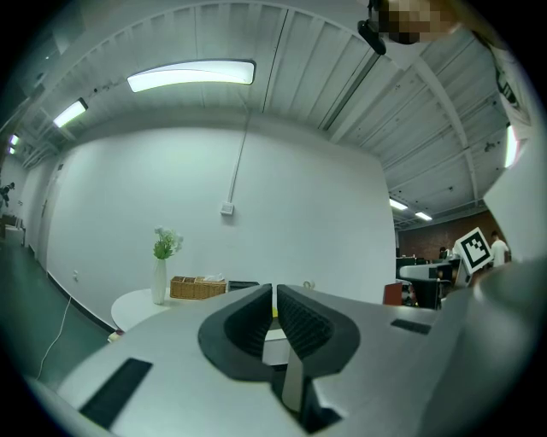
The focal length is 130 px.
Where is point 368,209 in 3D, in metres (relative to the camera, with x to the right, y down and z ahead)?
(1.085, -0.112, 1.286)

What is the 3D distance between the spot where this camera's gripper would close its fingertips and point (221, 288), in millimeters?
715

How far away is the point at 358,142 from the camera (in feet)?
5.029

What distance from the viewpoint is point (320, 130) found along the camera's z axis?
1.458 metres

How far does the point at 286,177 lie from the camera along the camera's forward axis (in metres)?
1.150

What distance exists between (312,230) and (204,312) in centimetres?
107.7

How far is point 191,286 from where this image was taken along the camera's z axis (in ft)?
1.925

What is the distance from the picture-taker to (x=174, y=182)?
93.3cm

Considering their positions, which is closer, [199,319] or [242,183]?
[199,319]

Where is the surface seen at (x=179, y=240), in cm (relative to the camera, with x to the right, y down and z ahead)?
(-44.0, 9.9, 52.4)

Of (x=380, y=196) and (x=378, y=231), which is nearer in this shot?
(x=378, y=231)

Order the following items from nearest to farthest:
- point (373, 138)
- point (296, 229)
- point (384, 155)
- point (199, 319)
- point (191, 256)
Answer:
point (199, 319) < point (191, 256) < point (296, 229) < point (373, 138) < point (384, 155)

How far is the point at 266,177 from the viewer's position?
3.636 feet

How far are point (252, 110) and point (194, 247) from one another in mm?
1658

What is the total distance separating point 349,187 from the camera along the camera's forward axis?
129.4 cm

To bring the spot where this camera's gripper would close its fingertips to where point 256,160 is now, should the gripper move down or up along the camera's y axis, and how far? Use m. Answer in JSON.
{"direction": "up", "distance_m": 0.607}

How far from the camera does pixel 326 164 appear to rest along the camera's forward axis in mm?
1303

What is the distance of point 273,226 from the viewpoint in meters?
1.012

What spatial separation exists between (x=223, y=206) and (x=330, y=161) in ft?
4.022

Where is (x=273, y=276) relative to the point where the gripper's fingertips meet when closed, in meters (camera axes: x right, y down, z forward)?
(-0.015, 0.379, 0.806)

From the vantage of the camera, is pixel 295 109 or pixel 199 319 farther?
pixel 295 109

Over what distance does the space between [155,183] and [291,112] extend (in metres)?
1.670

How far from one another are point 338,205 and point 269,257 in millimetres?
828

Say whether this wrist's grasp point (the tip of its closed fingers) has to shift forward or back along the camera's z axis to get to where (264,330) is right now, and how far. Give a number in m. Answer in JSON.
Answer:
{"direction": "back", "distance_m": 0.022}

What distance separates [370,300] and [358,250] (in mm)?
574

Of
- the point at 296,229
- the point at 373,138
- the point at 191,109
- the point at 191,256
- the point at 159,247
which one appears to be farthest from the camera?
the point at 373,138

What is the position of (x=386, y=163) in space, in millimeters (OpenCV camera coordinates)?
(1946, -968, 1709)
